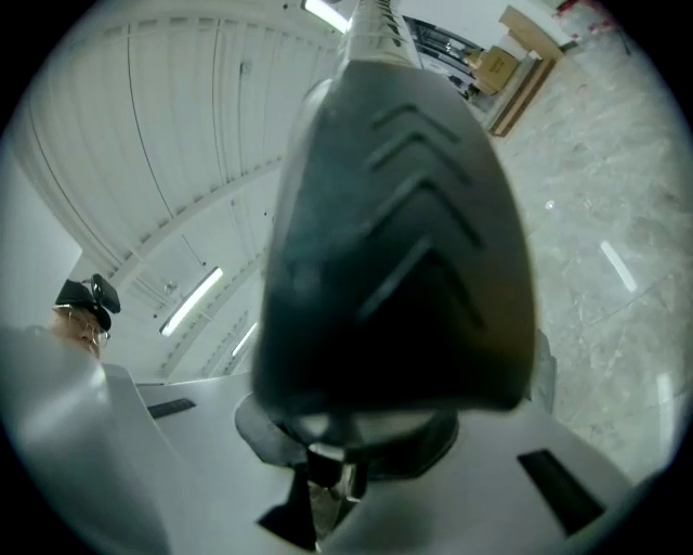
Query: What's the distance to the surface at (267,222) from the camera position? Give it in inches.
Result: 114.2 in
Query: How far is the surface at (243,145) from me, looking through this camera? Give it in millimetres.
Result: 1461 mm
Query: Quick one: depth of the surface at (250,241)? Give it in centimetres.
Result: 272.9 cm
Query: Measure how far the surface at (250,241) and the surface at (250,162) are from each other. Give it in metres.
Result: 1.419 m
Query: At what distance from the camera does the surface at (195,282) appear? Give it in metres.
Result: 1.949 m
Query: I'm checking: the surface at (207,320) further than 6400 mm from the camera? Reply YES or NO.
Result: NO
